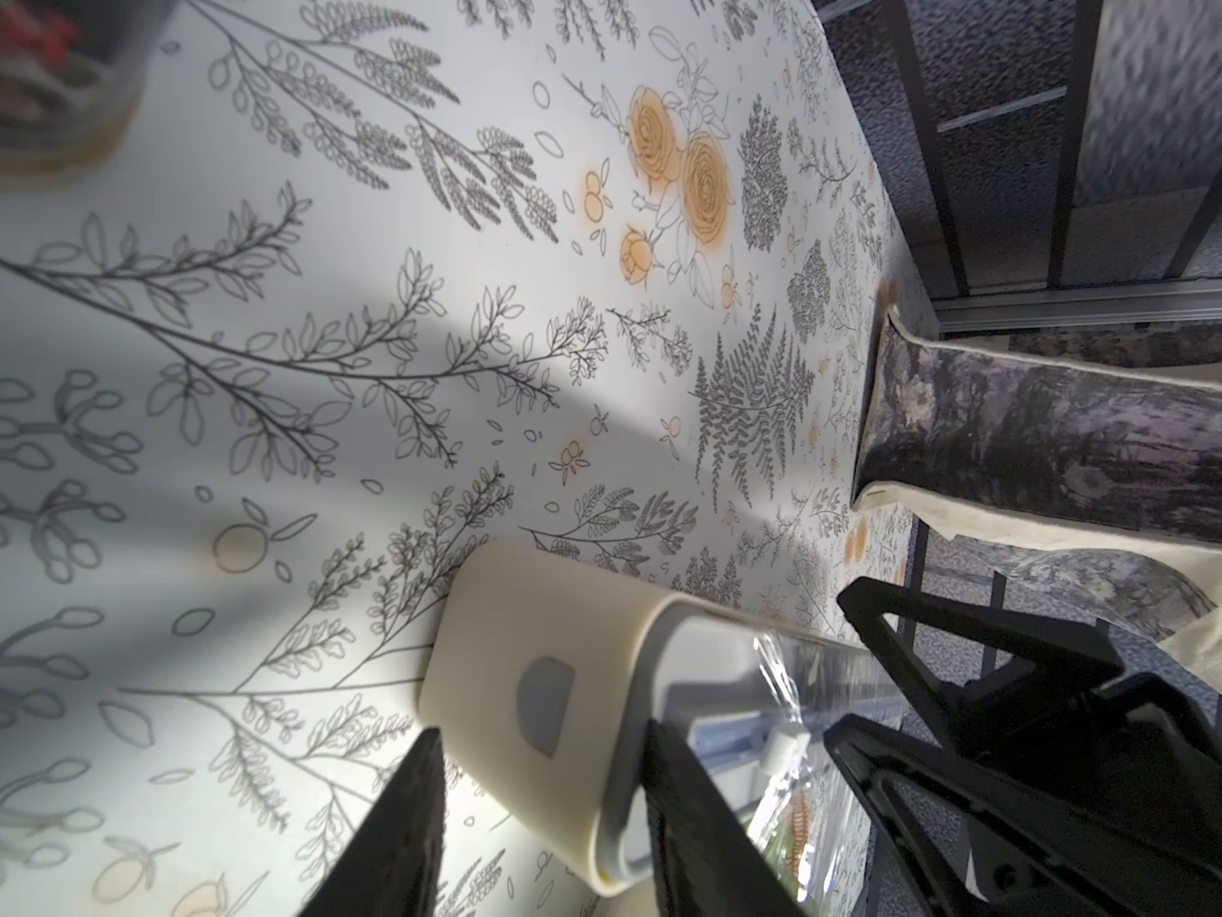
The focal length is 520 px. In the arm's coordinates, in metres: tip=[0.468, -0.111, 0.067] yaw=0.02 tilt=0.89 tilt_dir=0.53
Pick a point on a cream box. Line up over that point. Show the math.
Cream box: at (537, 716)
Going straight down, the gripper lands at: (403, 666)
Error right in the picture ≈ 0.006 m
Error up in the picture ≈ 0.000 m
Picture right, in the arm's axes = (cos(yaw), sin(yaw)) = (cos(0.02), sin(0.02)) = (1.000, 0.020)
Picture up, in the arm's axes = (-sin(yaw), cos(yaw)) = (-0.020, 1.000)
Move = error right · picture right + error up · picture up = 0.006 · (1.000, 0.020) + 0.000 · (-0.020, 1.000) = (0.006, 0.000) m
Goal = tip + move = (0.468, -0.111) + (0.006, 0.000) = (0.474, -0.111) m
Length of the move = √(0.006² + 0.000²) = 0.006 m
Lined up before moving (within 0.02 m)? 0.006 < 0.02, so yes
